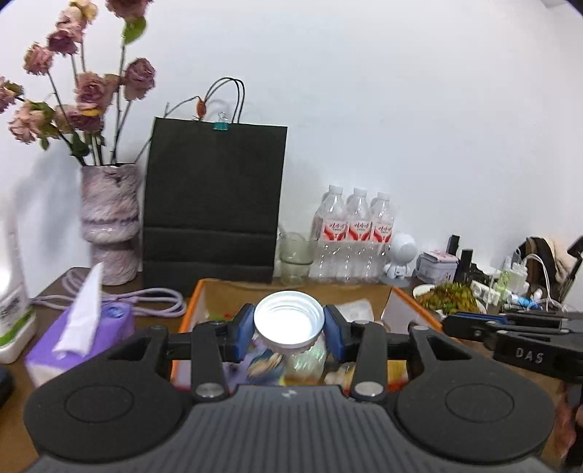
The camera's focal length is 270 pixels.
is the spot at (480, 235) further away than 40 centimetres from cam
yes
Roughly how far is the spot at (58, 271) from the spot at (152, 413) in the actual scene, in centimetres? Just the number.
73.1
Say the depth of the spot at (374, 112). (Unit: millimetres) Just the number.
581
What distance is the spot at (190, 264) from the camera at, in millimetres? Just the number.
470
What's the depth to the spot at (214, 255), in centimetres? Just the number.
47.9
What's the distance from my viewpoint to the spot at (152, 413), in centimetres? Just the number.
4.6
